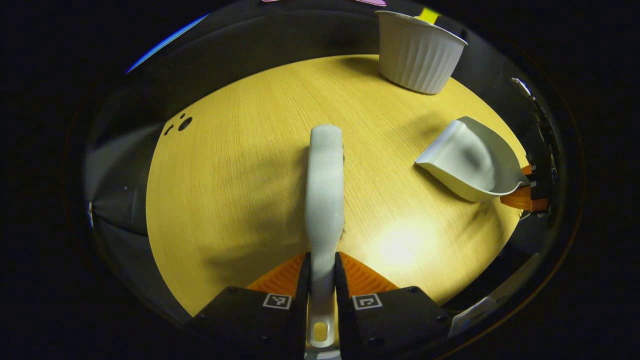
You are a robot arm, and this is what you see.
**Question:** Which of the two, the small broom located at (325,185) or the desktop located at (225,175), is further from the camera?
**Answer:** desktop

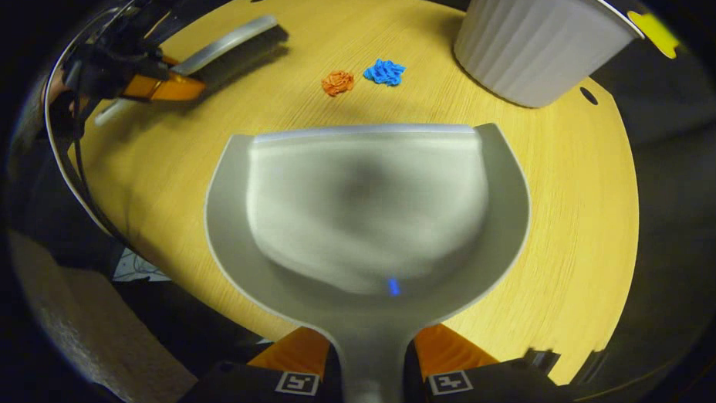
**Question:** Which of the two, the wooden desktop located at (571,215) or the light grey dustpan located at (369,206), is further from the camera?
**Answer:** wooden desktop

